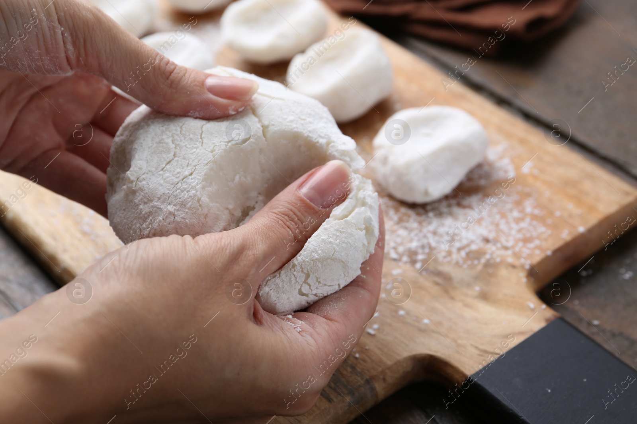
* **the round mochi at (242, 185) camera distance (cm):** 22.9
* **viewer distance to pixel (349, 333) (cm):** 21.7
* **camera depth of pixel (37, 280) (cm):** 27.1
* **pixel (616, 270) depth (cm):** 27.3
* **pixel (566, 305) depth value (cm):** 26.5
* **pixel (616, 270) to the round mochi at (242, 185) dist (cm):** 14.2
